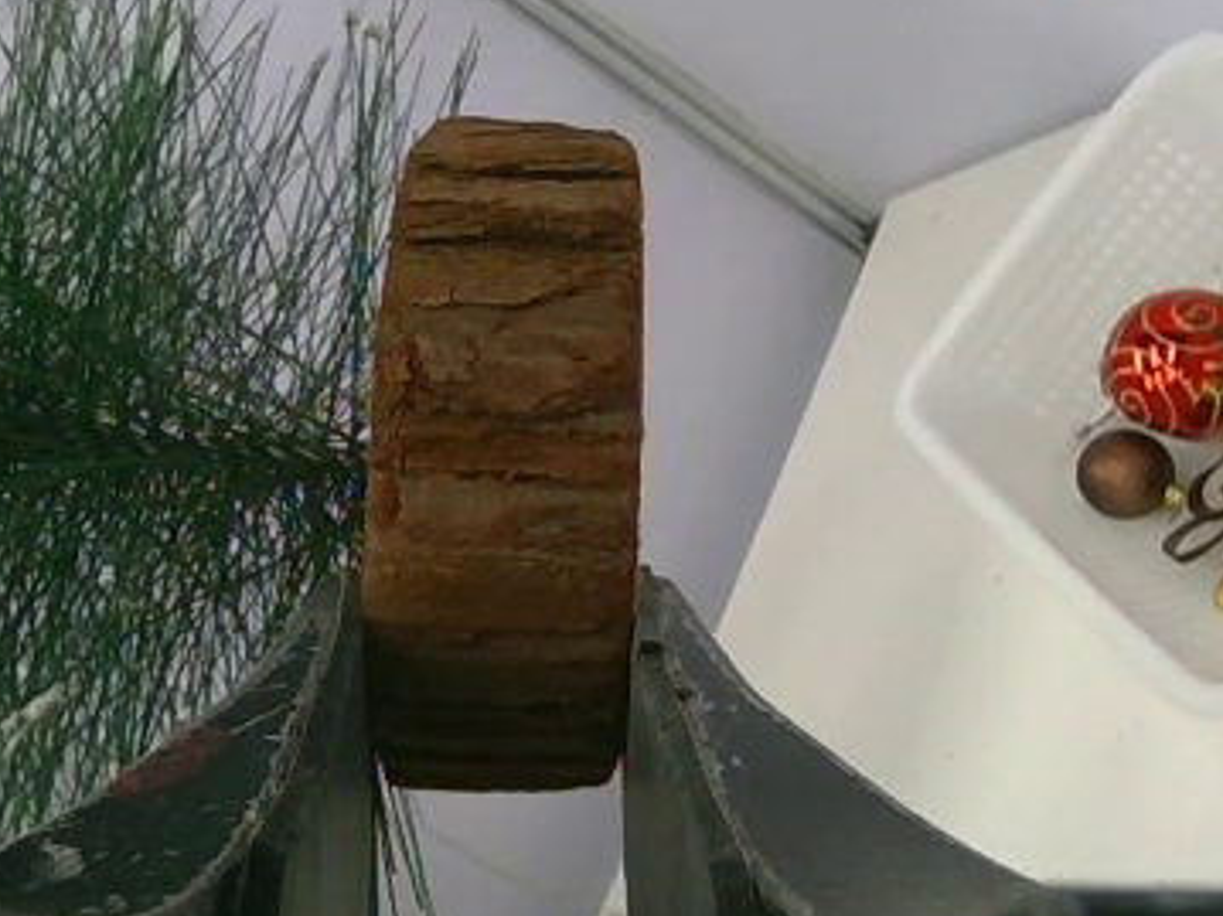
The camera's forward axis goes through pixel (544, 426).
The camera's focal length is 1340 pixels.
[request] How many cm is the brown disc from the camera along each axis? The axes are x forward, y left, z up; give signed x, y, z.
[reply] 12.8, 0.3, 1.1
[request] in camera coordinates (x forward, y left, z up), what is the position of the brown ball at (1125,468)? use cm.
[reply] 67.7, -29.6, -2.1
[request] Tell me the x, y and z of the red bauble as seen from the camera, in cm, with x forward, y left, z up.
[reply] 64.6, -31.1, 3.8
